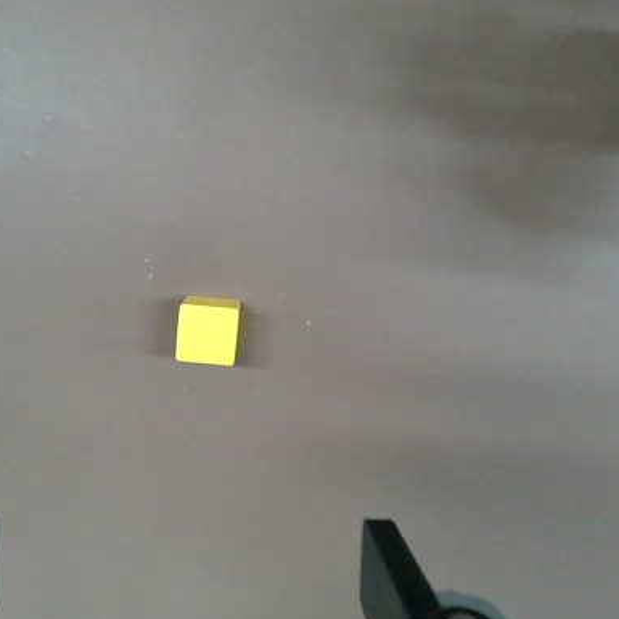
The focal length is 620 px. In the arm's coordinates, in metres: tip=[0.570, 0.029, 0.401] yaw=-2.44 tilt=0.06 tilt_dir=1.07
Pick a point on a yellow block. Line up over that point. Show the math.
Yellow block: at (209, 320)
Spot straight below the gripper: (234, 319)
Error right in the image ≈ -0.021 m
Error up in the image ≈ 0.000 m
Image right, in the arm's axes = (cos(yaw), sin(yaw)) = (cos(-2.44), sin(-2.44)) = (-0.764, -0.645)
Image up, in the arm's axes = (-sin(yaw), cos(yaw)) = (0.645, -0.764)
Move = error right × image right + error up × image up = -0.021 × (-0.764, -0.645) + 0.000 × (0.645, -0.764) = (0.016, 0.014) m
Target = tip + move = (0.570, 0.029) + (0.016, 0.014) = (0.586, 0.043) m
Length of the move = √(0.016² + 0.014²) = 0.021 m
Lined up before the move (within 0.02 m)? 0.021 ≥ 0.02, so no
